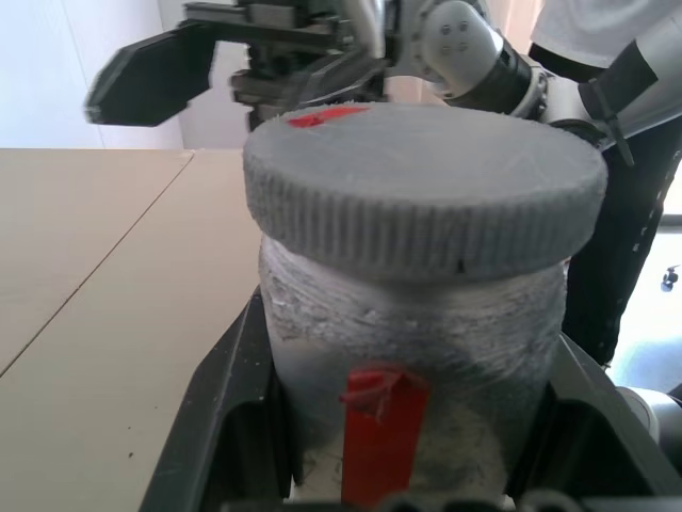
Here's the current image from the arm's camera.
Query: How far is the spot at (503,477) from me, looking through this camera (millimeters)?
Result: Looks like 67 millimeters.
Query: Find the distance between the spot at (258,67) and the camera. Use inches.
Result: That's 6.7 inches.
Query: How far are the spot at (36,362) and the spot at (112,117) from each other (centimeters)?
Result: Around 24.2 centimeters, point to point.
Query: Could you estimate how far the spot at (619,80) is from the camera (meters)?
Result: Roughly 0.298 meters.
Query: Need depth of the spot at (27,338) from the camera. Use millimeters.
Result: About 314 millimeters from the camera.
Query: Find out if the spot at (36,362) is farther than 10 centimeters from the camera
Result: Yes.
